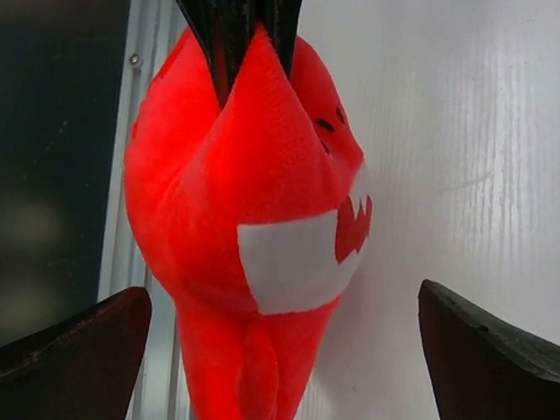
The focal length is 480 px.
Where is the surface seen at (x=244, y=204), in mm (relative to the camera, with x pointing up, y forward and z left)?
(1, 140, 10)

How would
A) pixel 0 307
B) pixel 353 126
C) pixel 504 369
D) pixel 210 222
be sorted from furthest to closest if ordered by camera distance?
pixel 0 307 > pixel 353 126 > pixel 210 222 > pixel 504 369

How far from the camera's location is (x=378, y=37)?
1.172ft

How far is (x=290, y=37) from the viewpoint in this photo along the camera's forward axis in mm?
146

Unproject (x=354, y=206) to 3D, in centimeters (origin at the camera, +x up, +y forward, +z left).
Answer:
(0.1, 17.2, -2.7)

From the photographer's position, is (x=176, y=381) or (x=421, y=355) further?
(x=176, y=381)

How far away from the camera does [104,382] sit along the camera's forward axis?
114 millimetres

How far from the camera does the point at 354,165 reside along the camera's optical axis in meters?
0.180

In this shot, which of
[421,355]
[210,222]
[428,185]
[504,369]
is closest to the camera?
[504,369]

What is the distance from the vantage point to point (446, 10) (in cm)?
34.5

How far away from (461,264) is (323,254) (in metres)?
0.181

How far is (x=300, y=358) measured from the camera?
0.187 meters

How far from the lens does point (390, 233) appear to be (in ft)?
1.069

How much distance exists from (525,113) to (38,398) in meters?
0.324

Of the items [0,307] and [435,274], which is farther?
[0,307]

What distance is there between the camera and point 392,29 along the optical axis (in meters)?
0.355

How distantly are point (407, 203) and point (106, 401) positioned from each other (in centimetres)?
25.4

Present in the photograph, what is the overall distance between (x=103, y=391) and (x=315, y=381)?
0.231 metres

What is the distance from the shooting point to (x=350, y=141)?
0.188m

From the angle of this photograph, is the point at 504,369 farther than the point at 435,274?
No

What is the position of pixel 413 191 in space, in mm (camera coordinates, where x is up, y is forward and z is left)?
(13, 327, -92)

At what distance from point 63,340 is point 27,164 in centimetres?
38.6

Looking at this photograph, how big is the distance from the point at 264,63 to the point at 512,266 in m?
0.232
